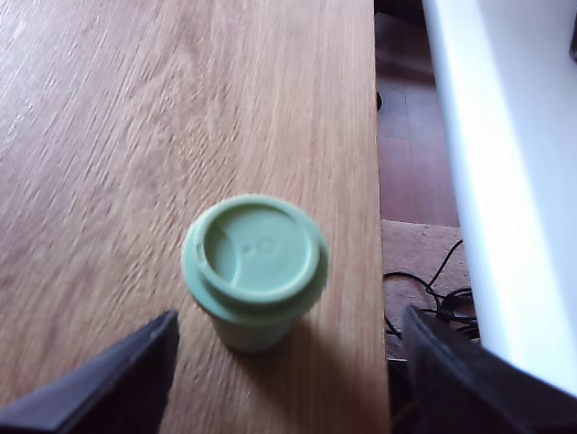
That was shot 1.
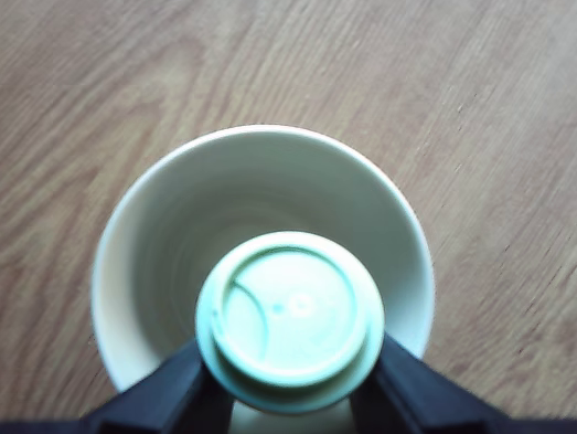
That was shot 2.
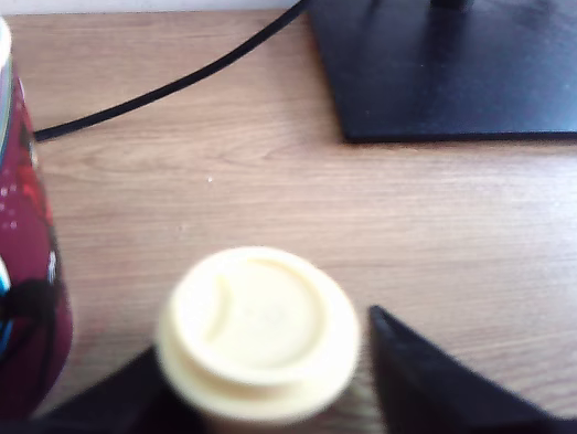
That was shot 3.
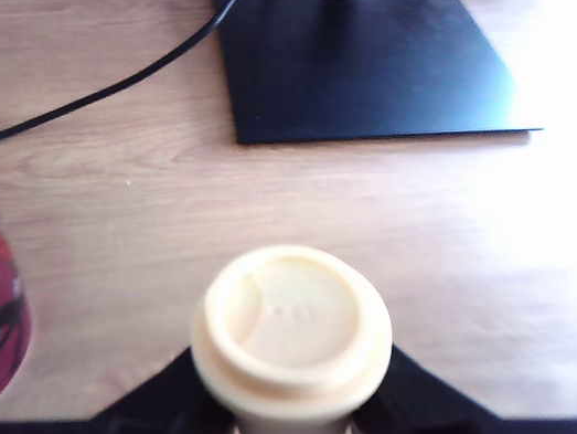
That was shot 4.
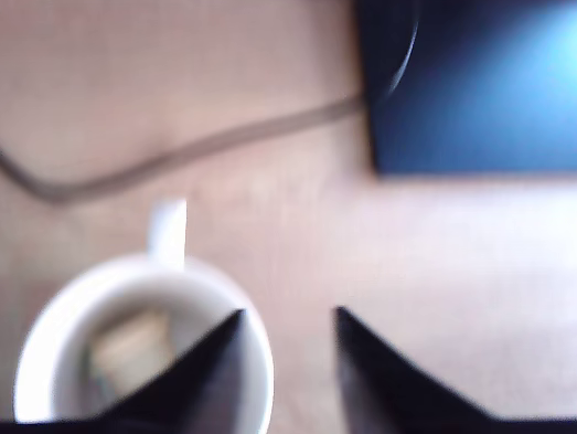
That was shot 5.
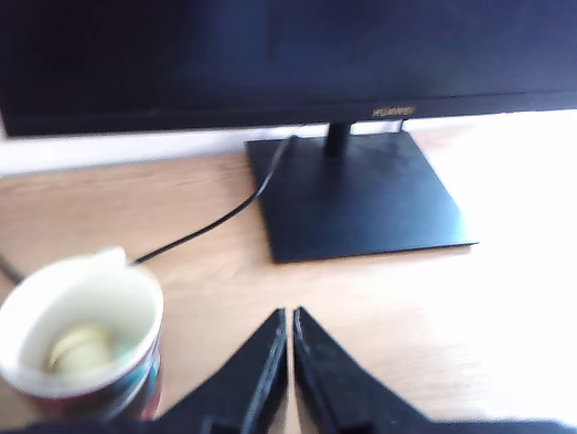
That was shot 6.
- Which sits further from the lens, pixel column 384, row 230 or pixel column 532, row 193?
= pixel column 532, row 193
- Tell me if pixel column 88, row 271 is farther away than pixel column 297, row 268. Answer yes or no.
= no
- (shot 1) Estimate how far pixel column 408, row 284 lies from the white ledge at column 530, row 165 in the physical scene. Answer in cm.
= 82
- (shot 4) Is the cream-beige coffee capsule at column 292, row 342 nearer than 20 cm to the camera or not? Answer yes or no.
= yes
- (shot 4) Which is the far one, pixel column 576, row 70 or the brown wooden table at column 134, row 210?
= pixel column 576, row 70
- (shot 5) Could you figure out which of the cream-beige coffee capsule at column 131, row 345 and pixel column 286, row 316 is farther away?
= pixel column 286, row 316
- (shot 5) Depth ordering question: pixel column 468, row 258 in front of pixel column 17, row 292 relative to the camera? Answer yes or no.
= no
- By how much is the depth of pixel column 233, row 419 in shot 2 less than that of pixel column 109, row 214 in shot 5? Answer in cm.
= 14
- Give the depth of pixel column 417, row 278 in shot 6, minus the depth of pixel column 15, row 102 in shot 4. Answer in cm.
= 8
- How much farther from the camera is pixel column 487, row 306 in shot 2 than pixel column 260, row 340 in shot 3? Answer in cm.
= 14
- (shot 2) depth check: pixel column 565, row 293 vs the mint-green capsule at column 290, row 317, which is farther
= pixel column 565, row 293
